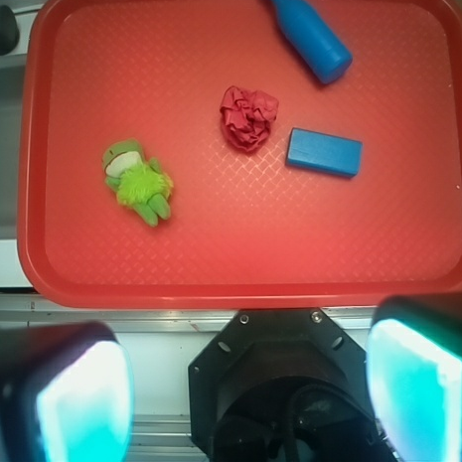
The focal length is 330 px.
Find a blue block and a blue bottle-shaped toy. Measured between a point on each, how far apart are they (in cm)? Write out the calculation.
Blue block: pixel (324, 151), depth ≈ 28.5 cm
Blue bottle-shaped toy: pixel (307, 34), depth ≈ 27.6 cm
Difference in the image plane ≈ 10.2 cm
Depth difference = 28.5 − 27.6 = 0.9 cm
Distance = √(difference in the image plane² + depth difference²) = √(10.2² + 0.9²) = 10.2 cm
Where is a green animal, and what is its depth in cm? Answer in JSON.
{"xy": [136, 179], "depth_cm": 25.4}
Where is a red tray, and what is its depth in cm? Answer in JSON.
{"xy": [249, 262], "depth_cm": 29.3}
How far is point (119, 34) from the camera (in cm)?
30.1
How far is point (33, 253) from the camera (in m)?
0.276
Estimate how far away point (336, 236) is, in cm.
29.6
